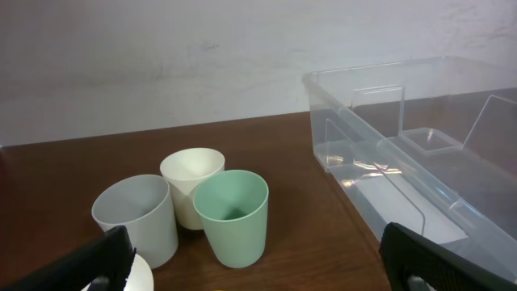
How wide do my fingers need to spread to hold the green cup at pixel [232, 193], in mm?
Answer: 64 millimetres
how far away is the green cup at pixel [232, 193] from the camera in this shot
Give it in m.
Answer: 0.305 metres
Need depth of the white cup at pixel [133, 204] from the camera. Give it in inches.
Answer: 12.0 inches
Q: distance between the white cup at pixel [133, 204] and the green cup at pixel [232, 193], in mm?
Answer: 116 millimetres
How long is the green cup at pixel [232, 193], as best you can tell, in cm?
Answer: 10.1 centimetres
